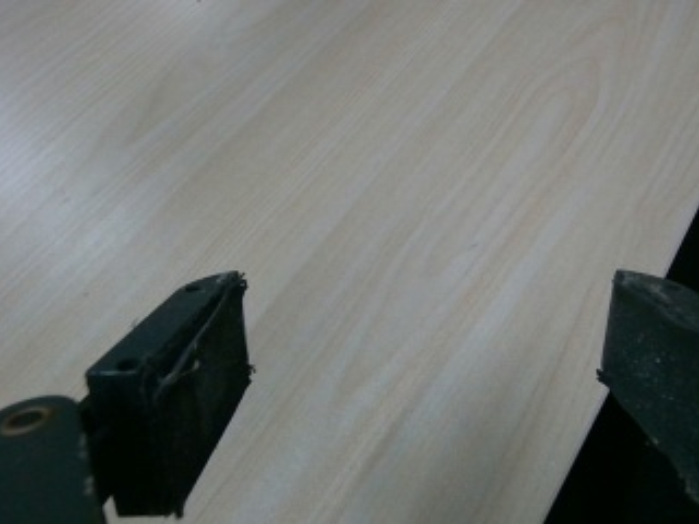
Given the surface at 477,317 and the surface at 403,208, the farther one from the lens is the surface at 403,208.
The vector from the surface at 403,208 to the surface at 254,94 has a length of 11.1 cm.
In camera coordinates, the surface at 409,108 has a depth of 20.6 cm.
